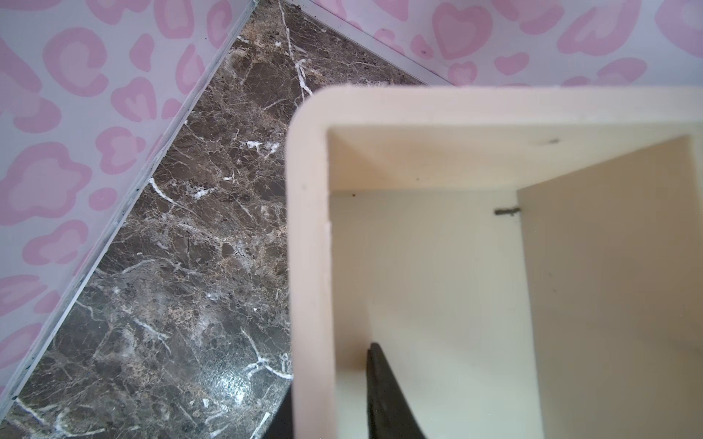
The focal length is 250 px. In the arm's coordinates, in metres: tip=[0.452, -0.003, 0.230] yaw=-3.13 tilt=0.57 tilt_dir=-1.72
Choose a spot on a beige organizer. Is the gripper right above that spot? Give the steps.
Beige organizer: pixel (509, 317)
Where the gripper would land: (325, 278)
Gap right in the picture ≈ 0.089 m
Gap up in the picture ≈ 0.006 m (measured in the arm's xy plane; from this camera angle, the point appears below the landing spot)
Picture right, in the arm's axes = (cos(yaw), sin(yaw)) = (cos(-3.13), sin(-3.13)) = (-1.000, -0.012)
Picture up, in the arm's axes = (-sin(yaw), cos(yaw)) = (0.012, -1.000)
Move = gap right × picture right + gap up × picture up = 0.089 × (-1.000, -0.012) + 0.006 × (0.012, -1.000) = (-0.089, -0.007) m
Target = tip + move = (0.452, -0.003) + (-0.089, -0.007) = (0.363, -0.010) m
Length of the move = √((-0.089)² + (-0.007)²) = 0.089 m
Lined up (within 0.02 m)? 0.089 ≥ 0.02, so no
